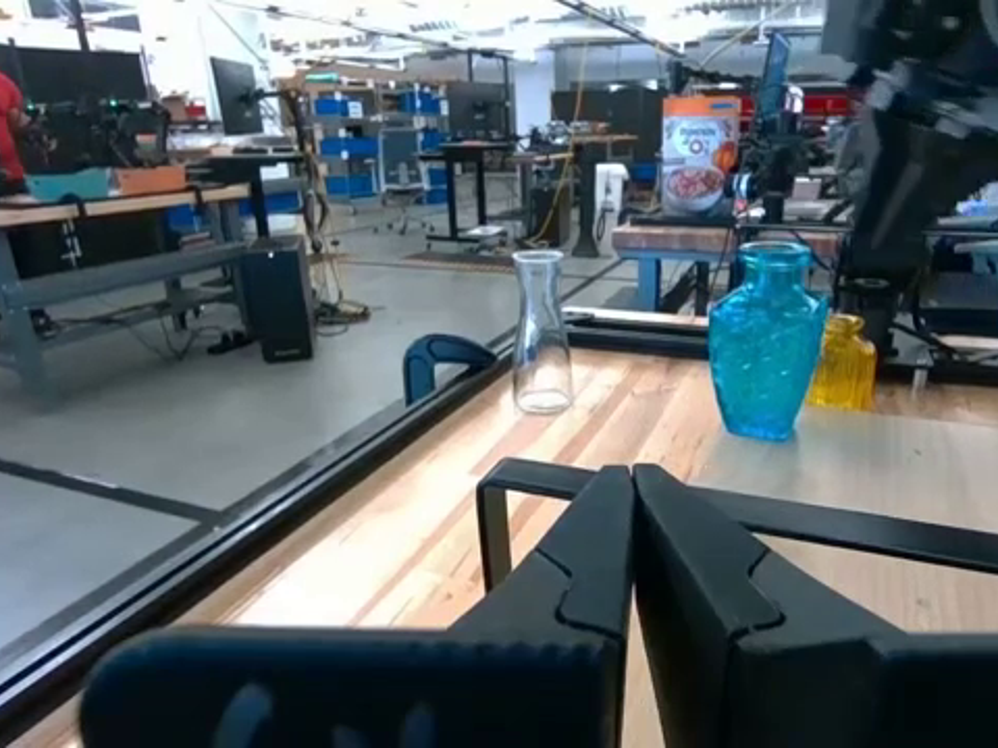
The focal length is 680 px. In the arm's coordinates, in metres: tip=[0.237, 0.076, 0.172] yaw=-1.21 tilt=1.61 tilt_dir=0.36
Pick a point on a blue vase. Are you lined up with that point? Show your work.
Blue vase: pixel (768, 321)
Going straight down, the gripper lands: below the image
Error right in the image ≈ 0.110 m
Error up in the image ≈ 0.324 m
Image right, in the arm's axes = (cos(yaw), sin(yaw)) = (cos(-1.21), sin(-1.21)) = (0.353, -0.936)
Image up, in the arm's axes = (-sin(yaw), cos(yaw)) = (0.936, 0.353)
Move = error right × image right + error up × image up = 0.110 × (0.353, -0.936) + 0.324 × (0.936, 0.353) = (0.342, 0.011) m
Goal = tip + move = (0.237, 0.076) + (0.342, 0.011) = (0.579, 0.087) m
Length of the move = √(0.342² + 0.011²) = 0.342 m
Lined up (within 0.02 m)? 0.342 ≥ 0.02, so no
